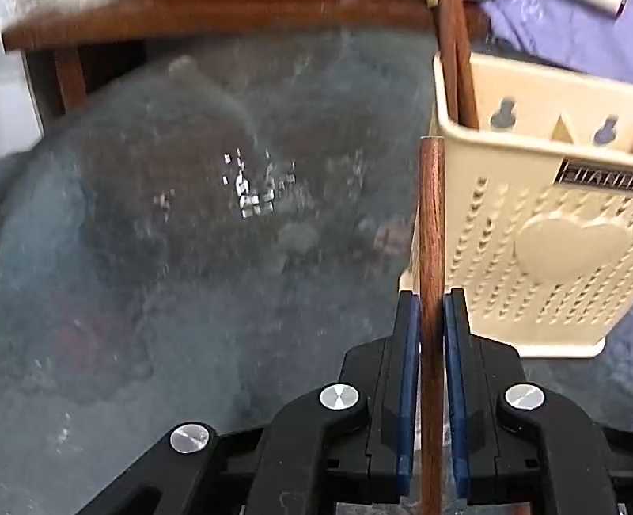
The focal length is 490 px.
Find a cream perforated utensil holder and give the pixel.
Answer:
(582, 232)

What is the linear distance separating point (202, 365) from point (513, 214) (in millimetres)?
191

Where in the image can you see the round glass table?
(157, 264)

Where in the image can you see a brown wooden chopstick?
(430, 248)

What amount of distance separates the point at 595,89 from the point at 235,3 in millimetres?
584

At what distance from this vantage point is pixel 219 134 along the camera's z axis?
0.424m

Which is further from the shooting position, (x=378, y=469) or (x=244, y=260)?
(x=244, y=260)

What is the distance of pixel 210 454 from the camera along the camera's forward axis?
0.247 ft

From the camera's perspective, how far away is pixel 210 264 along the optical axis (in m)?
0.326

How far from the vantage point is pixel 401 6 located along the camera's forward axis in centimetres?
65.6

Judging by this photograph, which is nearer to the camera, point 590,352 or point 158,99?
point 590,352

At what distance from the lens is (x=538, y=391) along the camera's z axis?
0.076m

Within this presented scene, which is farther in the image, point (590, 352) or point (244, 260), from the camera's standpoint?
point (244, 260)

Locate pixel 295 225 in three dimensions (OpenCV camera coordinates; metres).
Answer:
(-0.015, -0.023, 0.353)

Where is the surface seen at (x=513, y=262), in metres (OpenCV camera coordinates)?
(0.092, 0.004, 0.215)

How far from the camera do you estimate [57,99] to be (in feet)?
2.598

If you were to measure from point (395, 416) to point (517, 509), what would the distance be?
0.185 m

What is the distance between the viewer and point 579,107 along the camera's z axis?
0.213 metres

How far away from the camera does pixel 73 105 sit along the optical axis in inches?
28.48

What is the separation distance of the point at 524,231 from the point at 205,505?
0.173 meters
